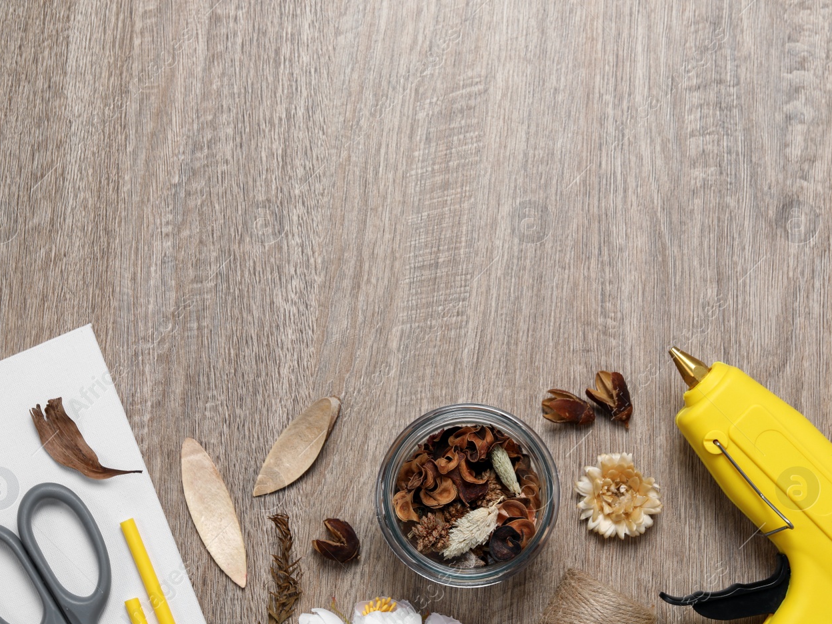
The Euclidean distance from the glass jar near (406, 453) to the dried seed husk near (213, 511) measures 10 centimeters.
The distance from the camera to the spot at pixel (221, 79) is 45 centimeters.
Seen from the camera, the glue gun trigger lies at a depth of 41 centimeters.
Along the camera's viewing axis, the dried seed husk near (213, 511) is 43 centimeters out.
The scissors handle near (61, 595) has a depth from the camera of 42 centimeters.
